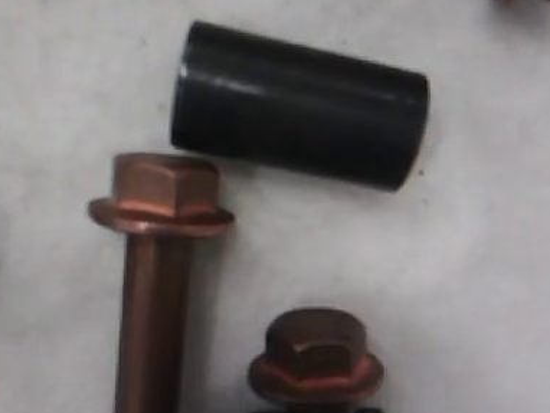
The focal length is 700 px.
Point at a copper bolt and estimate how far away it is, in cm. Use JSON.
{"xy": [316, 357], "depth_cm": 9.8}
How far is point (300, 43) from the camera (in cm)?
10.2
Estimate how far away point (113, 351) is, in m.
0.11
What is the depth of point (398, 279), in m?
0.11
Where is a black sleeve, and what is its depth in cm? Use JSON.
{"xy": [300, 102], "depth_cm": 9.1}
